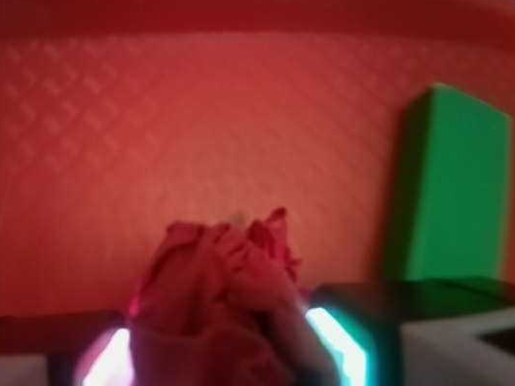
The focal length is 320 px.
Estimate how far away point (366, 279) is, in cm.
9.1
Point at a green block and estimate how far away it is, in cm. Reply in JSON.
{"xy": [447, 226], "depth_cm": 8.1}
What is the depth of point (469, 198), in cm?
8.2
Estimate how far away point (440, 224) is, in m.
0.080
